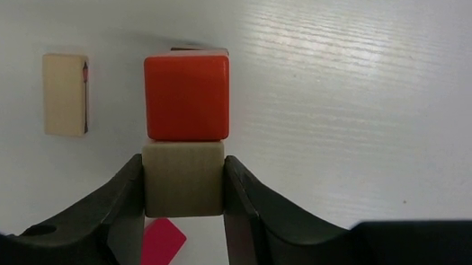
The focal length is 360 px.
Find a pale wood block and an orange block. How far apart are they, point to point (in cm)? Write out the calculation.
Pale wood block: pixel (182, 172), depth ≈ 12.7 cm
Orange block: pixel (187, 89), depth ≈ 12.0 cm
Difference across the image ≈ 2.9 cm
Depth difference = 12.7 − 12.0 = 0.7 cm
Total distance = √(difference across the image² + depth difference²) = √(2.9² + 0.7²) = 3.0 cm
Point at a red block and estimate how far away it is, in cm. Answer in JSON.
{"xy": [163, 240], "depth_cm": 27.6}
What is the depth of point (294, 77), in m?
0.251
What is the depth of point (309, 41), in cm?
24.5
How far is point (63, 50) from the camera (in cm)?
26.3
